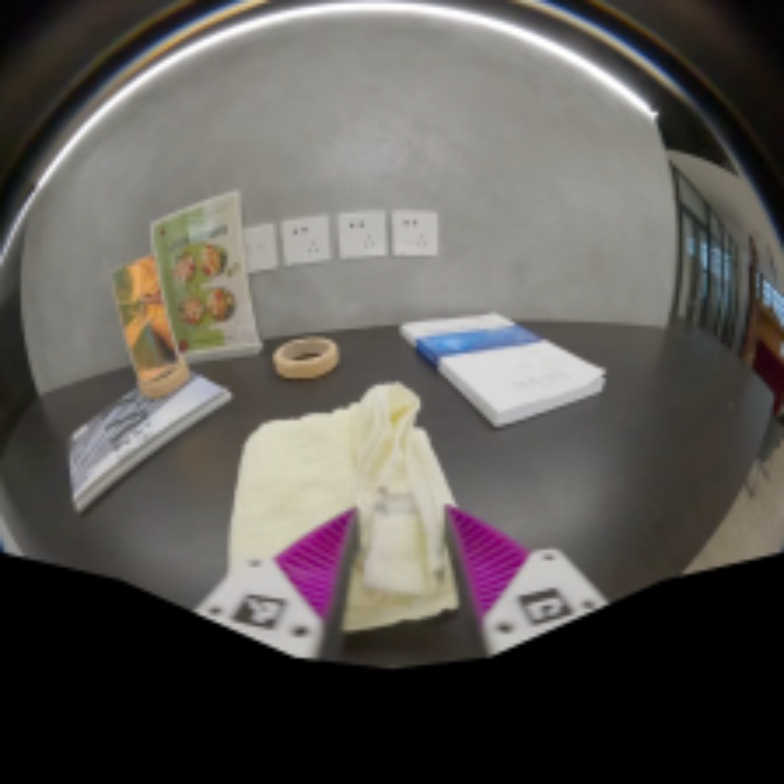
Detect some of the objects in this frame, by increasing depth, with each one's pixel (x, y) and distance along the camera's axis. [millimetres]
1. white book: [505, 372]; 388 mm
2. green booklet: [197, 250]; 427 mm
3. white wall socket: [260, 243]; 489 mm
4. tape roll: [316, 355]; 497 mm
5. white wall socket: [306, 239]; 504 mm
6. white wall socket: [362, 236]; 518 mm
7. white wall socket: [414, 232]; 527 mm

